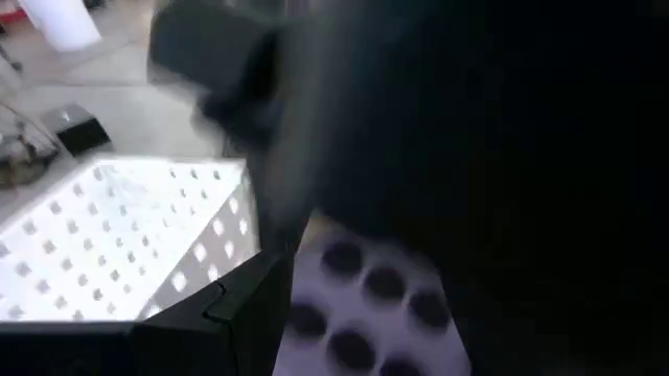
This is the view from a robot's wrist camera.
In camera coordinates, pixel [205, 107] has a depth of 0.09m.
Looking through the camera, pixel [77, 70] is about 4.03m away.
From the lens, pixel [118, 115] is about 3.03m away.
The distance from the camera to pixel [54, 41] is 4.73m.
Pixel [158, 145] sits 2.51m from the camera.
